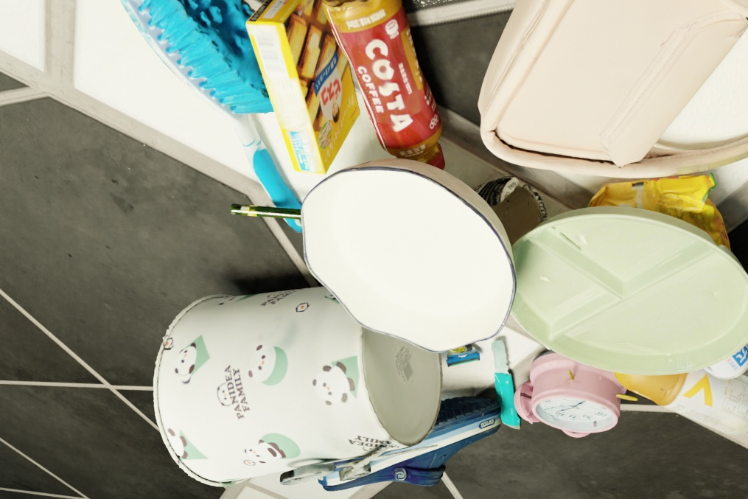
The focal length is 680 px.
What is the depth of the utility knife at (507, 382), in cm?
89.0
